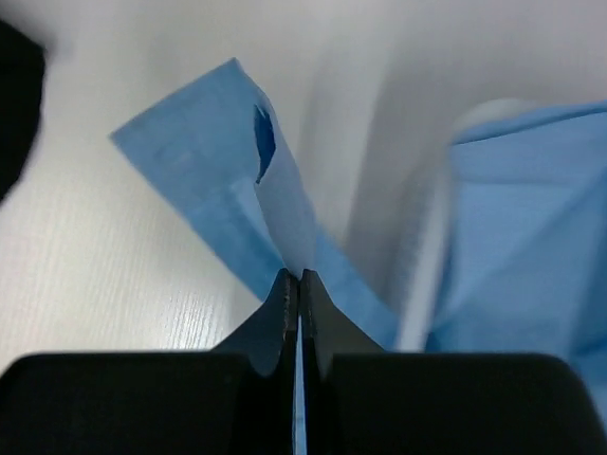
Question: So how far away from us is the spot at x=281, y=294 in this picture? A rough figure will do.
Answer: ~11 cm

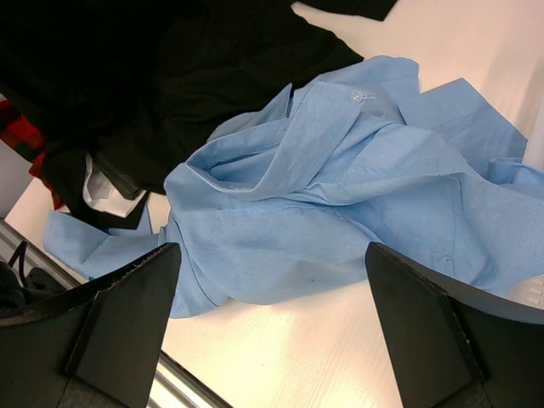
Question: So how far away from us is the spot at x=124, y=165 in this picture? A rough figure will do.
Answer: ~54 cm

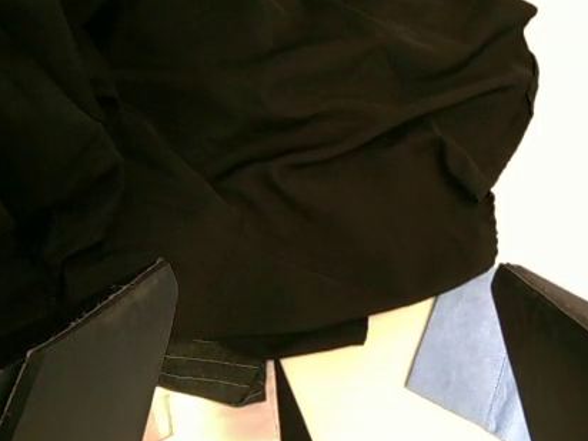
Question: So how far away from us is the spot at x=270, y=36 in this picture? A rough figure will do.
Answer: ~40 cm

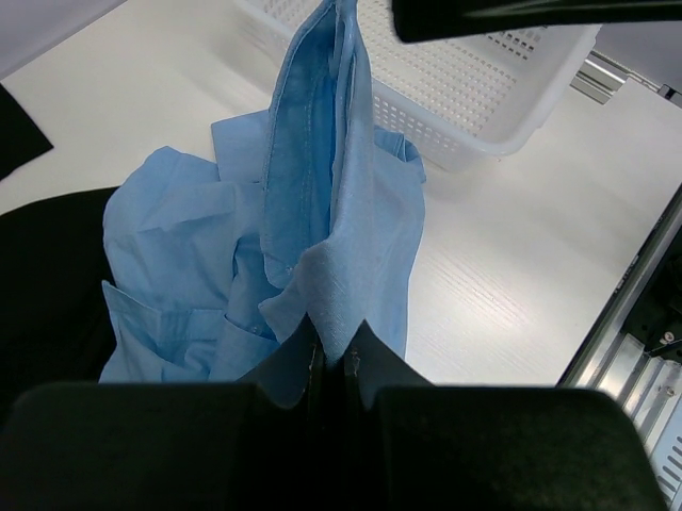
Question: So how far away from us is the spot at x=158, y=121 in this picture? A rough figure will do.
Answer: ~49 cm

